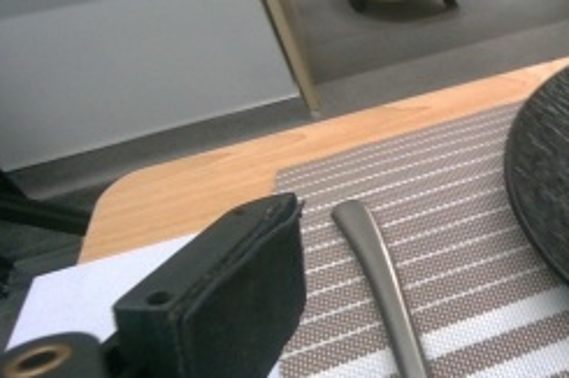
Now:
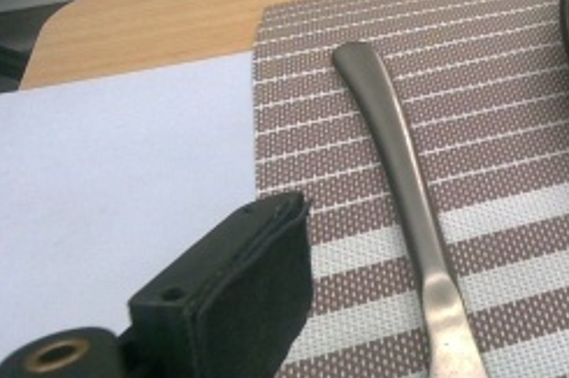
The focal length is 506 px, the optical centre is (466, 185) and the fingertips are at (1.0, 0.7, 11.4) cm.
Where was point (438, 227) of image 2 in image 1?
[420, 347]
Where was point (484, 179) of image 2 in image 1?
[454, 305]
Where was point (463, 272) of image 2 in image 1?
out of view
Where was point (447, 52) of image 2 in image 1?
[422, 200]
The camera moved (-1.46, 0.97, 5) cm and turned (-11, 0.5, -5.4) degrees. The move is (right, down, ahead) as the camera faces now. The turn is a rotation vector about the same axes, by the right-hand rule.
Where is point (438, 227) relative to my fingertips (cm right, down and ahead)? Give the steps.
Same point in image 1: (420, 347)
Lens distortion: small
With the camera's turn undone = (420, 347) rotated by (11, -0.5, 5.4) degrees = (407, 240)
Disparity in x = 407 - 438 = -31 px
Pixels from centre = 407 - 466 = -59 px
Depth = (focal length * move right - pixels from centre * move ahead) / disparity = (506 * (-1.46) - (-59) * 5) / (-31) = (-738.76 - (-295)) / (-31) = -443.76 / (-31) = 14.3 cm
Right of the camera = (x - centre x) * depth / focal length = (438 - 466) * 14.3 / 506 = -0.8 cm
Down from the camera = (y - centre y) * depth / focal length = (227 - 185) * 14.3 / 506 = 1.2 cm
From the fingertips = (right, down, depth) - fingertips = (-0.8, 1.2, 14.3) - (1.0, 0.7, 11.4) = (-1.8, 0.5, 2.9) cm
Would the fingertips close on that exact spot? no
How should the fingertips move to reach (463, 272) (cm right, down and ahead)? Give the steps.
Same point in image 1: out of view, so can't triangulate
Estimated depth ≈ 14.6 cm
Right of the camera = (x - centre x) * depth / focal length = (463 - 466) * 14.6 / 506 = -0.1 cm
Down from the camera = (y - centre y) * depth / focal length = (272 - 185) * 14.6 / 506 = 2.5 cm
From the fingertips = (right, down, depth) - fingertips = (-0.1, 2.5, 14.6) - (1.0, 0.7, 11.4) = (-1.1, 1.8, 3.2) cm
Would the fingertips close on that exact spot? no
